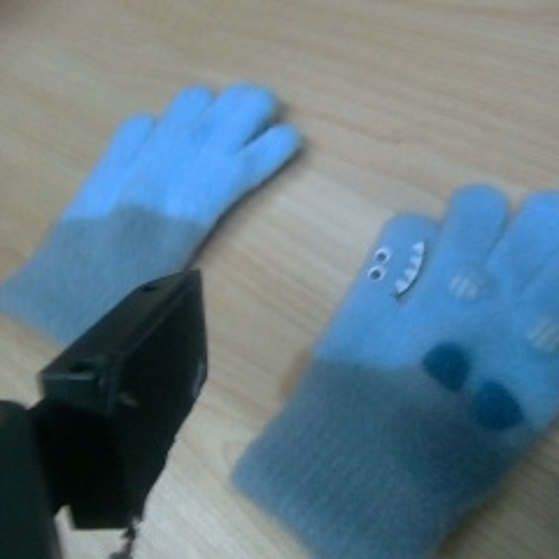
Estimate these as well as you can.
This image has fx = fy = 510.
**If this photo were rotated 180 degrees, which would then sit nearer the bottom edge, the spotted glove seen at column 450, row 350 or the plain glove seen at column 147, row 199?
Options: the spotted glove | the plain glove**
the plain glove

**Seen from the camera, in which direction would pushing the plain glove seen at column 147, row 199 sideways first bring it nearer to the spotted glove seen at column 450, row 350: right or left?
Options: left | right**
right

**Hauling the plain glove seen at column 147, row 199 over to the spotted glove seen at column 450, row 350, which side of the plain glove seen at column 147, row 199 is the leading side, left or right?
Options: right | left**
right

